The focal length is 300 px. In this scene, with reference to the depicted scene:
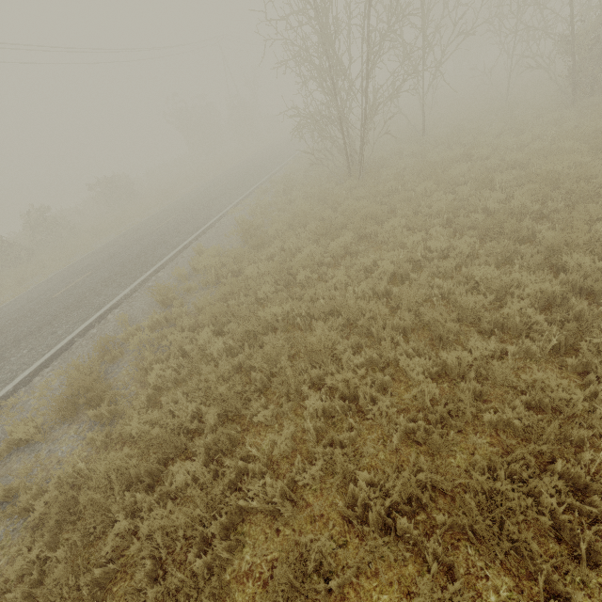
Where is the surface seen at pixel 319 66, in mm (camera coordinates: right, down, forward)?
(647, -8278, 10617)

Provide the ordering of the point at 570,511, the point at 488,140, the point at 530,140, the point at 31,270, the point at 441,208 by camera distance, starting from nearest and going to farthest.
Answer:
the point at 570,511, the point at 441,208, the point at 530,140, the point at 488,140, the point at 31,270

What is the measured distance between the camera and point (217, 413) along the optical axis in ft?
15.7

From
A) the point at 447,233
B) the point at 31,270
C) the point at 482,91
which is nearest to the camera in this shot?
the point at 447,233

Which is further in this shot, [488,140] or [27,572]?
[488,140]

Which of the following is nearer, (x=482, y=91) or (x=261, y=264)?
(x=261, y=264)

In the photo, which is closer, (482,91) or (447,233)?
(447,233)

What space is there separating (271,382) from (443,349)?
2956mm

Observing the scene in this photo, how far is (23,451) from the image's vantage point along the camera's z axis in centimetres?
545

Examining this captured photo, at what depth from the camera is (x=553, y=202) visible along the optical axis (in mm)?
6863

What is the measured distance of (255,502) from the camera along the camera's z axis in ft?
11.3

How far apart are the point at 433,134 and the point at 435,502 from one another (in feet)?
57.8

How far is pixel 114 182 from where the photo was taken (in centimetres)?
2527

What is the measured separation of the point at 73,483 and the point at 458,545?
5.18 meters

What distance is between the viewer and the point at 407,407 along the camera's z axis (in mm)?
4246

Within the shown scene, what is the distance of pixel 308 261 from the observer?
744cm

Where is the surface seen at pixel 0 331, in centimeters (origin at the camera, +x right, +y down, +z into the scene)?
(-980, 100, 982)

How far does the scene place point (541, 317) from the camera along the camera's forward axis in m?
4.33

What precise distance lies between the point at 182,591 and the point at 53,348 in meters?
7.70

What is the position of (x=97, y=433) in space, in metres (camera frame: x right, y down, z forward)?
(-3.55, 2.31, 5.25)
